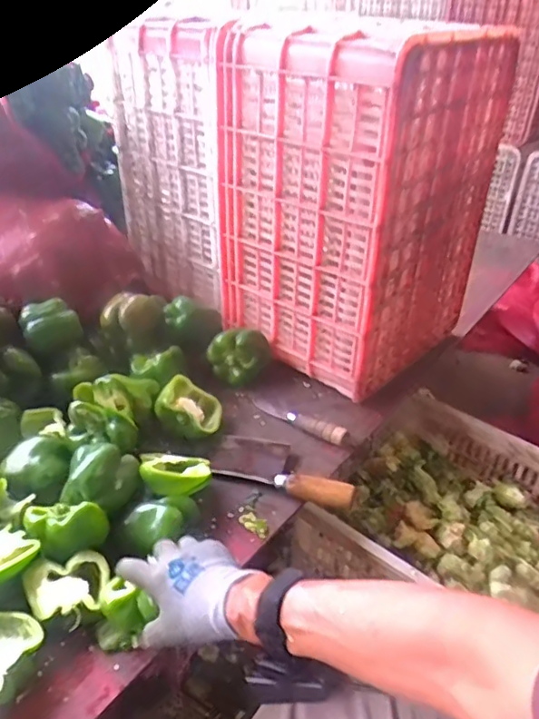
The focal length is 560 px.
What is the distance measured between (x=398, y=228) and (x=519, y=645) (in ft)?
1.905

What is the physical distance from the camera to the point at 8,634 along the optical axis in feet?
1.753

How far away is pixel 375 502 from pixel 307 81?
62.2 cm

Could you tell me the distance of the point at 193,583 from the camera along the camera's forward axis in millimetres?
512

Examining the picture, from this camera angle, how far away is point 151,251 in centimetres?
113.1

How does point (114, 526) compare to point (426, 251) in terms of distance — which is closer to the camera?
point (114, 526)

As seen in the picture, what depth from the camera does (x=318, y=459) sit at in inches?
31.39

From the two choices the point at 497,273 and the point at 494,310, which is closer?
the point at 497,273

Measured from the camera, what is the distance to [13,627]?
541 millimetres

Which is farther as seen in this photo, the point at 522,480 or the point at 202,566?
the point at 522,480

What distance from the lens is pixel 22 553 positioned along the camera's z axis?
581 millimetres

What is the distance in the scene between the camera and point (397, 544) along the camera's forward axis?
2.726 feet

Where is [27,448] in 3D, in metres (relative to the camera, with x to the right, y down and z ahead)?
(-0.304, 0.112, 0.710)

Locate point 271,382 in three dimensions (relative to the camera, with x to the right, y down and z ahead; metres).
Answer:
(0.004, 0.038, 0.921)

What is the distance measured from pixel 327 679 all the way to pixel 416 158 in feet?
2.097

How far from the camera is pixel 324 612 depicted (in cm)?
42.9

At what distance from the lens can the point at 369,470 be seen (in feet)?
3.139

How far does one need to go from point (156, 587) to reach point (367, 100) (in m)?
0.614

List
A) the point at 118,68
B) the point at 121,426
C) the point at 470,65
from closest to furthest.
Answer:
the point at 121,426 → the point at 470,65 → the point at 118,68

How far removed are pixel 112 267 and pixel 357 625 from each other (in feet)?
2.477

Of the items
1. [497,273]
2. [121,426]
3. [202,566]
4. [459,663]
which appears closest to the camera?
[459,663]

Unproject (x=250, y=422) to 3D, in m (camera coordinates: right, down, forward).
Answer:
(-0.028, 0.094, 0.845)

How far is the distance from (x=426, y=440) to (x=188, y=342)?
0.460 meters
